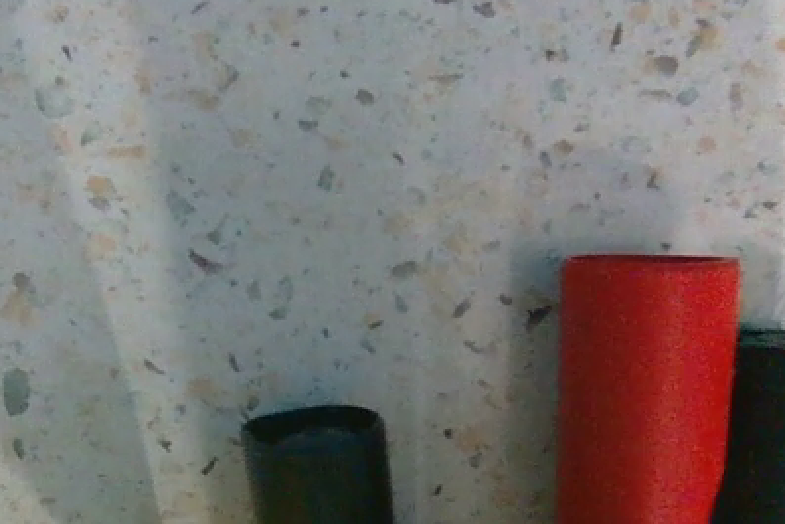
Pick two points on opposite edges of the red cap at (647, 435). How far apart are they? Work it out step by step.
Actual size: about 1.7 cm
Edge pixels: (556, 432), (726, 439)
Apparent size = sqrt((726 - 556)^2 + (439 - 432)^2) = 170 px
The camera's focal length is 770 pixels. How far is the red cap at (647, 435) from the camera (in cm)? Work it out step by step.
Distance = focal length * actual size / apparent size = 770 * 1.7 / 170 = 7.7 cm
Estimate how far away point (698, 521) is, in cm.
8.1
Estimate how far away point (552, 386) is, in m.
0.092
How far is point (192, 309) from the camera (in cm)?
8.9
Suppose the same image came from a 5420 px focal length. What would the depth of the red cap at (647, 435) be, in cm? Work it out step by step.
Distance = focal length * actual size / apparent size = 5420 * 1.7 / 170 = 54.2 cm
